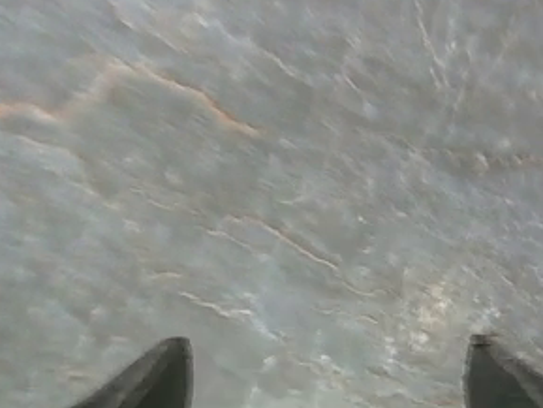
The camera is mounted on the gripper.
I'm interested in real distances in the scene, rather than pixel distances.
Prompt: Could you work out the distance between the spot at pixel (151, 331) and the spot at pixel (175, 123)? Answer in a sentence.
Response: As the crow flies, the spot at pixel (151, 331) to the spot at pixel (175, 123) is 8.3 cm.

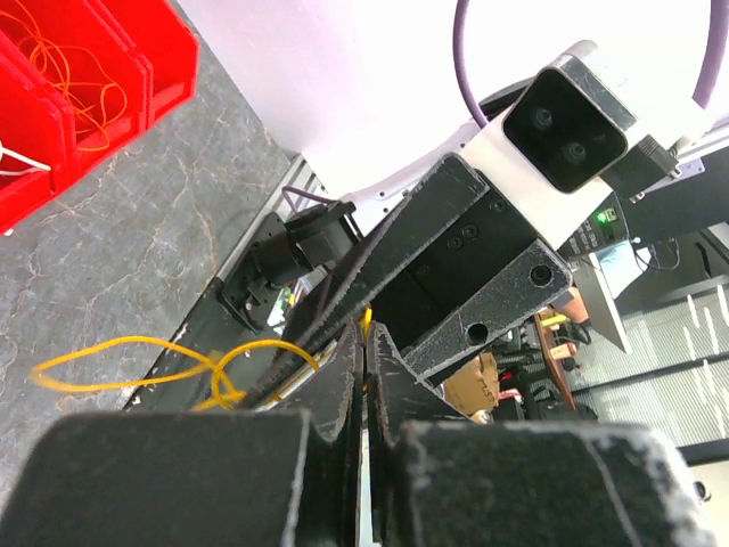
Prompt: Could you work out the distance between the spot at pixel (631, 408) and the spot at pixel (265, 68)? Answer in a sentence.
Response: As the crow flies, the spot at pixel (631, 408) to the spot at pixel (265, 68) is 366.1 cm.

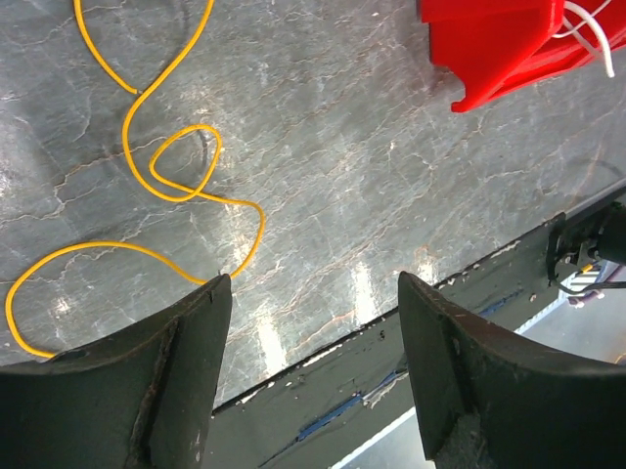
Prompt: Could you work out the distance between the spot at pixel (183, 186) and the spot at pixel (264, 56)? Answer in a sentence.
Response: As the crow flies, the spot at pixel (183, 186) to the spot at pixel (264, 56) is 7.2 cm.

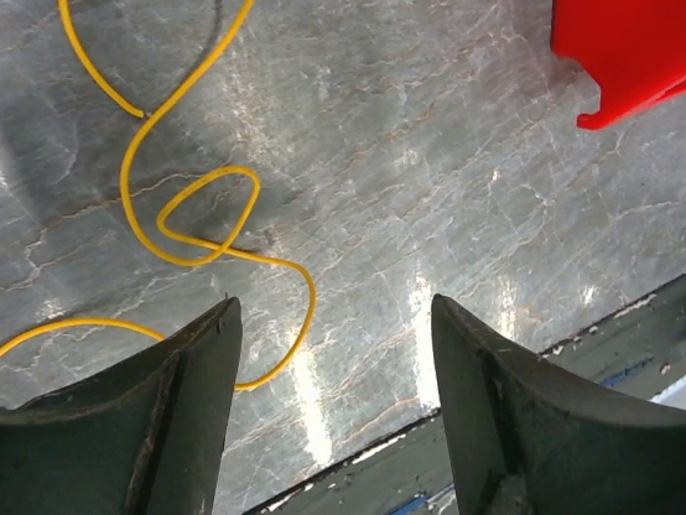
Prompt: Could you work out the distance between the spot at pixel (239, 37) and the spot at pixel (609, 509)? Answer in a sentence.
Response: As the crow flies, the spot at pixel (239, 37) to the spot at pixel (609, 509) is 14.0 cm.

